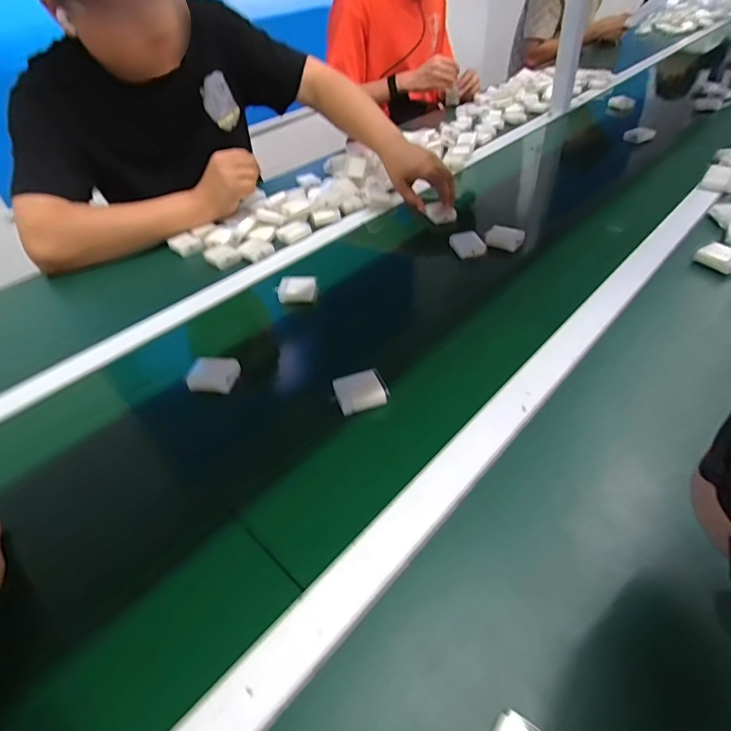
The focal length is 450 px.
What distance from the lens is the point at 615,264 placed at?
72.8cm

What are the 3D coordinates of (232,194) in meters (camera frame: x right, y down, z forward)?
(-0.223, -0.288, 0.757)

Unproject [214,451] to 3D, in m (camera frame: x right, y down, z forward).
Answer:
(-0.166, 0.094, 0.493)

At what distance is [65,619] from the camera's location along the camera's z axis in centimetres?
35.3

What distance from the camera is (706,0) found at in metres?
1.819

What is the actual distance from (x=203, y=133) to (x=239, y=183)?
0.328 meters

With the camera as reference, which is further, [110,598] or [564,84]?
[564,84]

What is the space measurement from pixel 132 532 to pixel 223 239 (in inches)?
19.46

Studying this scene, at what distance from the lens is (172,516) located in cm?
44.4

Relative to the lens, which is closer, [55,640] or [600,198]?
[55,640]

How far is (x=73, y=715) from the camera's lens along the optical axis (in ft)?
0.963

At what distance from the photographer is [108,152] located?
0.880 meters

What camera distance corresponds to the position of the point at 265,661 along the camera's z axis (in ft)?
1.010

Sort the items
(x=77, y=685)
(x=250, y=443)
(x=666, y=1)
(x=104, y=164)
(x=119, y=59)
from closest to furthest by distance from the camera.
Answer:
(x=77, y=685) → (x=250, y=443) → (x=119, y=59) → (x=104, y=164) → (x=666, y=1)

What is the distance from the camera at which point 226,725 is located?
28.5 cm

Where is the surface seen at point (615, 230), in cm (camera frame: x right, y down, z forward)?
(39.3, -21.3, 71.0)

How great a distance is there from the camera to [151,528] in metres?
0.432

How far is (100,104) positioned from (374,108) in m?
0.521

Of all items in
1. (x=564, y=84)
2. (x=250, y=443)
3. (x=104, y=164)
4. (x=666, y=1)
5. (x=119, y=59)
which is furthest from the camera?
(x=666, y=1)

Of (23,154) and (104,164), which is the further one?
(104,164)

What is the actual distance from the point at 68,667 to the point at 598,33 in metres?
2.316

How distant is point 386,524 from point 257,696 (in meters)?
0.146

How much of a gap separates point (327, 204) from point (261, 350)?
0.983 ft
